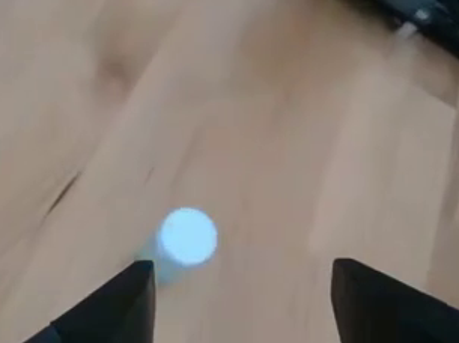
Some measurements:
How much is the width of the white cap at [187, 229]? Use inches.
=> 1.0
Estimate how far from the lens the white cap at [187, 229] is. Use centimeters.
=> 22.6
